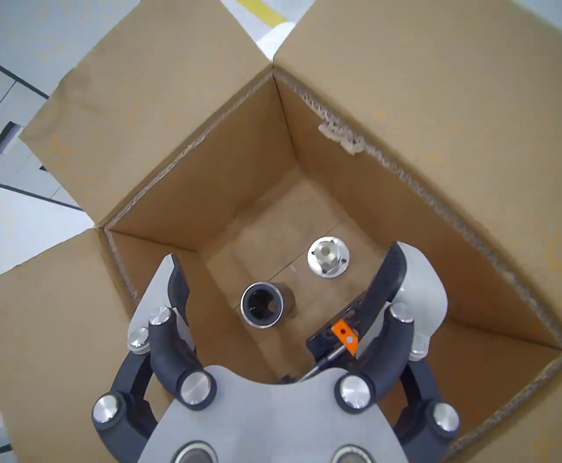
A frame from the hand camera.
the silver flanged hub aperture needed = 2.2 inches
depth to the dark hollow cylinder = 10.3 inches
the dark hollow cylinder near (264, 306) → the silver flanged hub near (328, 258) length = 4.1 inches
